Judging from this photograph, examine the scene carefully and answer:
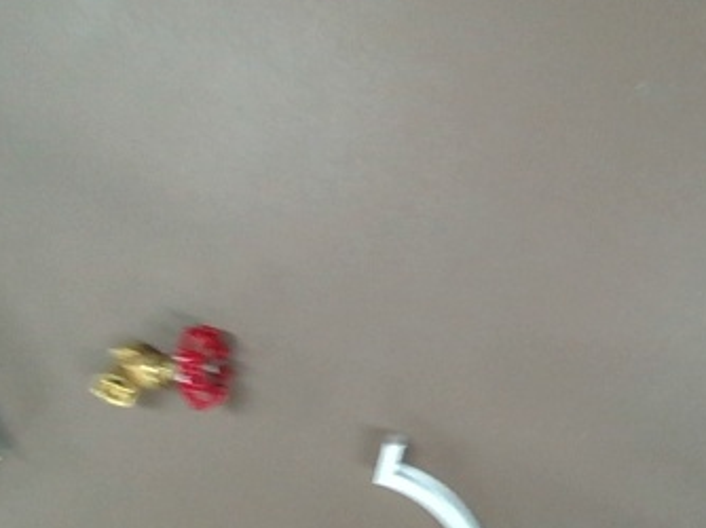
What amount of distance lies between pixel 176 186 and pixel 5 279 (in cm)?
12.9

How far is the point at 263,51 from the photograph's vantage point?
0.523 metres

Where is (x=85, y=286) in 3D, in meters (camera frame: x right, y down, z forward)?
(-0.170, 0.015, 0.546)

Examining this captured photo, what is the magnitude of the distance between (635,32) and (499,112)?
96 mm

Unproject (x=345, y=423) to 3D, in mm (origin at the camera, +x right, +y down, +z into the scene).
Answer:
(-4, 102, 523)

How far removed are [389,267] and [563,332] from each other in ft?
0.379

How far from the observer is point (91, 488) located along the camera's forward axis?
0.550 m

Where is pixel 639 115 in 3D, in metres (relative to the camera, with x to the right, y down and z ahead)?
(0.176, -0.091, 0.489)

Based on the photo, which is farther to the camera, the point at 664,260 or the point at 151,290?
the point at 151,290

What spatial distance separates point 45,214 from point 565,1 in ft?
1.165

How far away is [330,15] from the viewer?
515mm

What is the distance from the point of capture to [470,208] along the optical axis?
0.506m

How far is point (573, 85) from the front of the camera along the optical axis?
1.621ft

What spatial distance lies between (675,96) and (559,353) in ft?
0.570

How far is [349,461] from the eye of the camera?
523 millimetres

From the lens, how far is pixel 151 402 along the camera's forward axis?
21.33 inches

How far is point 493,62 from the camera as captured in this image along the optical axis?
19.73 inches

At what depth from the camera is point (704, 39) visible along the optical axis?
0.481 meters

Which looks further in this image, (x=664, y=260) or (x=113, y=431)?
(x=113, y=431)

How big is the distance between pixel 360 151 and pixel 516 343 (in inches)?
6.09

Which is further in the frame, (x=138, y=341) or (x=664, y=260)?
(x=138, y=341)
